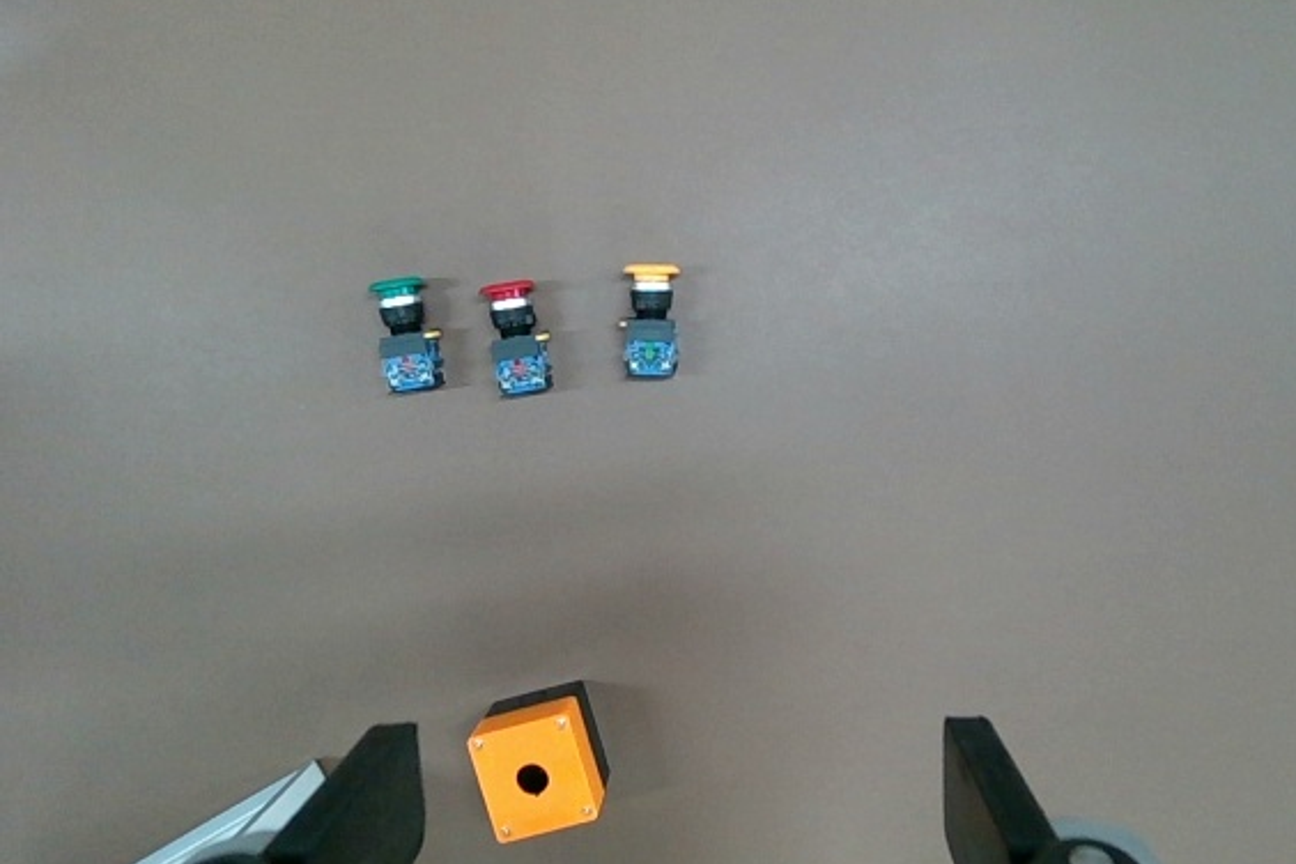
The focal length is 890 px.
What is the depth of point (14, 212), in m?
0.632
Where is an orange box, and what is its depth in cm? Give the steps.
Position in the image: (538, 759)
Edge pixels: (479, 780), (600, 746)
Apparent size = √((600 - 479)² + (780 - 746)²) = 126 px
True size ≈ 8.5 cm
Distance = focal length × true size / apparent size = 890 × 8.5 / 126 = 60.0 cm
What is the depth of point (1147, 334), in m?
0.640
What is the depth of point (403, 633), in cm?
65.8
